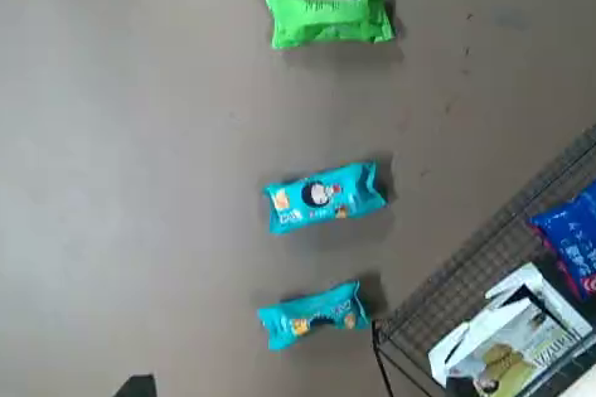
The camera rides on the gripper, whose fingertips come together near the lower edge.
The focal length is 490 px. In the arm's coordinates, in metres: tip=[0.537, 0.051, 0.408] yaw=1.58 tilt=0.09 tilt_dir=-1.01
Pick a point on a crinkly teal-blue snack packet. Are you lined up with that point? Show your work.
Crinkly teal-blue snack packet: at (343, 192)
Going straight down, the gripper lands at: (352, 205)
Error right in the picture ~ -0.010 m
Error up in the picture ~ 0.014 m
Picture right, in the arm's axes = (cos(yaw), sin(yaw)) = (cos(1.58), sin(1.58)) = (-0.009, 1.000)
Picture up, in the arm's axes = (-sin(yaw), cos(yaw)) = (-1.000, -0.009)
Move = error right * picture right + error up * picture up = -0.010 * (-0.009, 1.000) + 0.014 * (-1.000, -0.009) = (-0.014, -0.010) m
Target = tip + move = (0.537, 0.051) + (-0.014, -0.010) = (0.523, 0.041) m
Length of the move = sqrt((-0.014)**2 + (-0.010)**2) = 0.017 m
Lined up (within 0.02 m)? 0.017 < 0.02, so yes
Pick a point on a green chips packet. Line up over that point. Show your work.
Green chips packet: at (306, 19)
Going straight down, the gripper lands at: (352, 205)
Error right in the picture ~ -0.043 m
Error up in the picture ~ 0.185 m
Picture right, in the arm's axes = (cos(yaw), sin(yaw)) = (cos(1.58), sin(1.58)) = (-0.009, 1.000)
Picture up, in the arm's axes = (-sin(yaw), cos(yaw)) = (-1.000, -0.009)
Move = error right * picture right + error up * picture up = -0.043 * (-0.009, 1.000) + 0.185 * (-1.000, -0.009) = (-0.185, -0.045) m
Target = tip + move = (0.537, 0.051) + (-0.185, -0.045) = (0.352, 0.006) m
Length of the move = sqrt((-0.185)**2 + (-0.045)**2) = 0.190 m
Already lined up (within 0.02 m)? 0.190 >= 0.02, so no
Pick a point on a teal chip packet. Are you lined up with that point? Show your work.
Teal chip packet: at (289, 320)
Going straight down, the gripper lands at: (352, 205)
Error right in the picture ~ -0.069 m
Error up in the picture ~ -0.125 m
Picture right, in the arm's axes = (cos(yaw), sin(yaw)) = (cos(1.58), sin(1.58)) = (-0.009, 1.000)
Picture up, in the arm's axes = (-sin(yaw), cos(yaw)) = (-1.000, -0.009)
Move = error right * picture right + error up * picture up = -0.069 * (-0.009, 1.000) + (-0.125) * (-1.000, -0.009) = (0.126, -0.068) m
Target = tip + move = (0.537, 0.051) + (0.126, -0.068) = (0.663, -0.017) m
Length of the move = sqrt(0.126**2 + (-0.068)**2) = 0.143 m
Lined up (within 0.02 m)? 0.143 >= 0.02, so no
